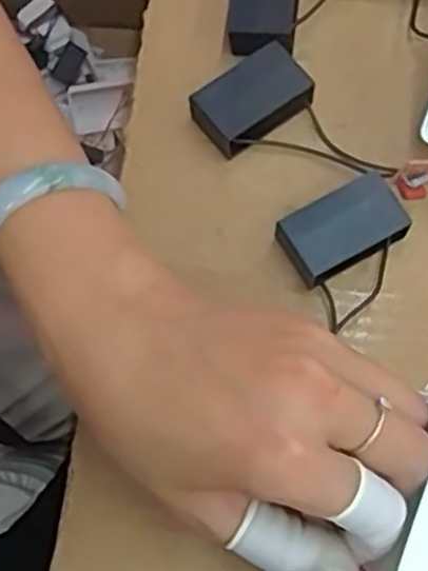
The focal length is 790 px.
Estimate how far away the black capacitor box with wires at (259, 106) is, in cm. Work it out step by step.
Opposite edges: (203, 132), (300, 66)
Real size ≈ 5.2 cm
Size in pixels = sqrt((300 - 203)^2 + (132 - 66)^2) = 117 px
Distance = focal length * real size / size in pixels = 790 * 5.2 / 117 = 35.1 cm
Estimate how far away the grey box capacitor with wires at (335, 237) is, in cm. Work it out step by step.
Opposite edges: (288, 258), (397, 197)
Real size ≈ 5.2 cm
Size in pixels = sqrt((397 - 288)^2 + (258 - 197)^2) = 125 px
Distance = focal length * real size / size in pixels = 790 * 5.2 / 125 = 32.9 cm
